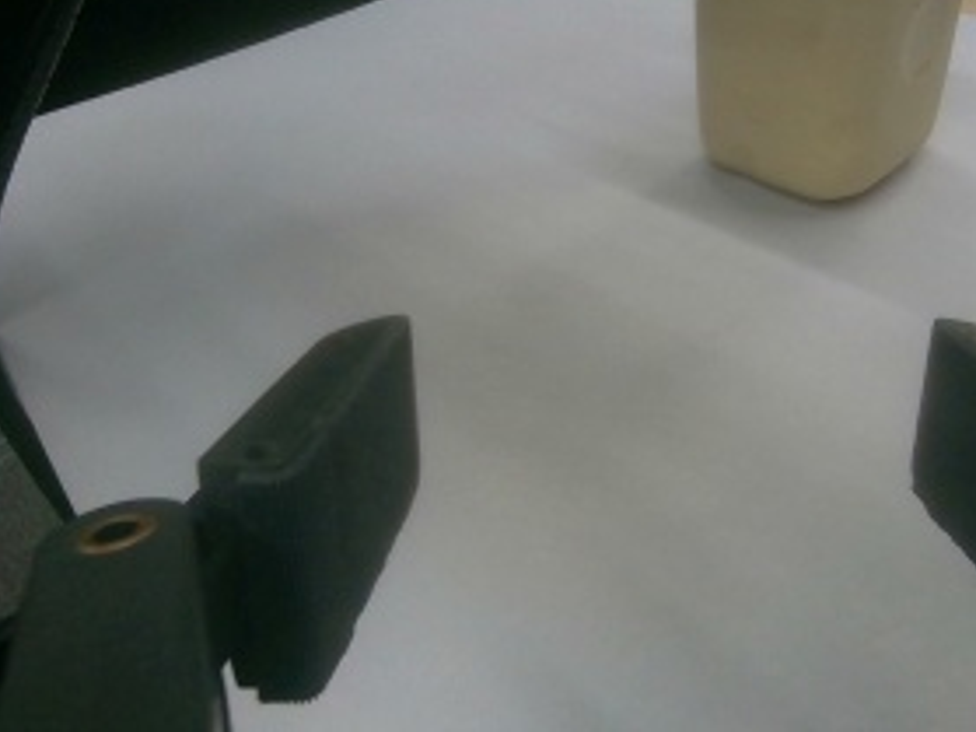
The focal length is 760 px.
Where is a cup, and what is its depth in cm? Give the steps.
Position in the image: (827, 40)
Endpoints: (697, 45), (949, 45)
Size in the image = 949 - 697 = 252 px
Real size ~ 9.7 cm
Depth = focal length * real size / size in the image = 760 * 9.7 / 252 = 29.3 cm
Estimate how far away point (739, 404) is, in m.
0.24
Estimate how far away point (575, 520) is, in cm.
21.1
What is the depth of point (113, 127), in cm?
43.2
